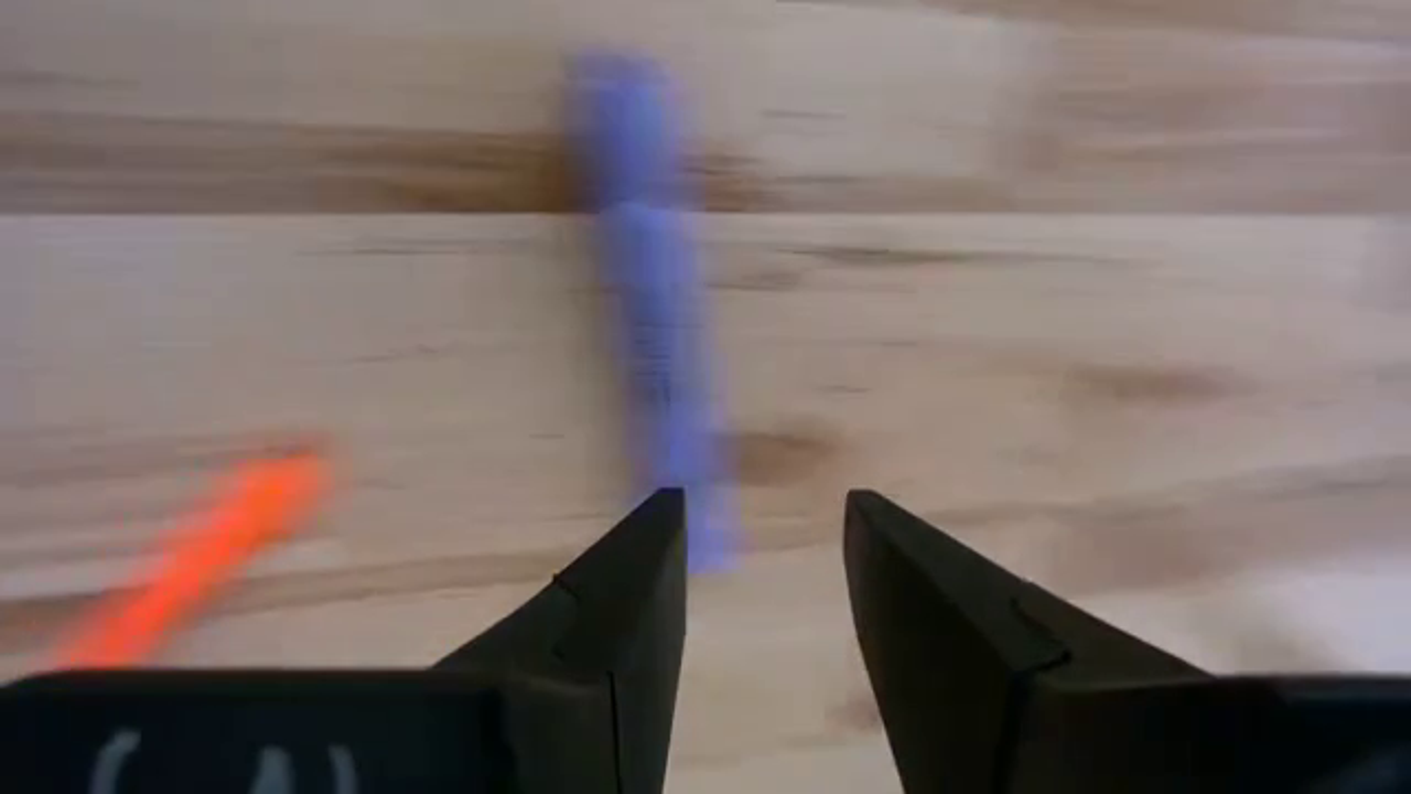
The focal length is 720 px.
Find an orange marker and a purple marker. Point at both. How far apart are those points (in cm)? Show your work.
Orange marker: pixel (188, 552), depth ≈ 17.2 cm
Purple marker: pixel (651, 309), depth ≈ 17.5 cm
Difference across the image ≈ 12.8 cm
Depth difference = 17.5 - 17.2 = 0.3 cm
Distance = sqrt(difference across the image^2 + depth difference^2) = sqrt(12.8^2 + 0.3^2) = 12.8 cm
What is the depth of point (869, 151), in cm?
17.5
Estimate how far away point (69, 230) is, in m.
0.140
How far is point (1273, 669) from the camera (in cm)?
33.0
